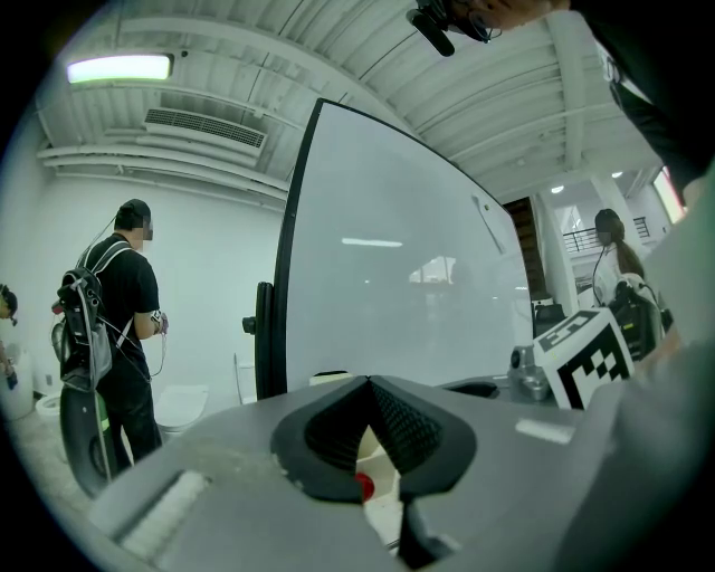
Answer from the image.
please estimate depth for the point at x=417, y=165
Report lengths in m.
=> 0.415 m
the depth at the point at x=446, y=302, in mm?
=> 361 mm
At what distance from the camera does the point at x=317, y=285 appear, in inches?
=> 9.6 in
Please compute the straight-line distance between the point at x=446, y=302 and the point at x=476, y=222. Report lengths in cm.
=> 37.0 cm
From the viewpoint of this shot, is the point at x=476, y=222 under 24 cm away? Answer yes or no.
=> No
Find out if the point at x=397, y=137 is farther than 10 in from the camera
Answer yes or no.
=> Yes
